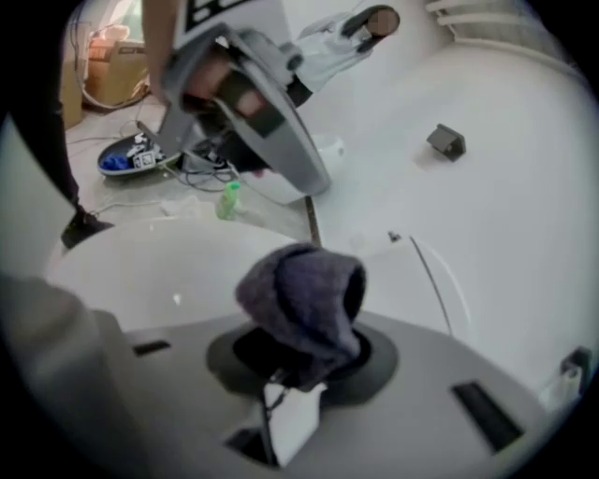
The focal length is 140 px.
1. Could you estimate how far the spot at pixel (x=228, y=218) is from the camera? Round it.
Approx. 26 in.
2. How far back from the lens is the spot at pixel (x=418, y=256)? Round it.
Approx. 11 in.
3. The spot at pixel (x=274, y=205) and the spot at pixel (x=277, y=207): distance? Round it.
Approx. 1 in.
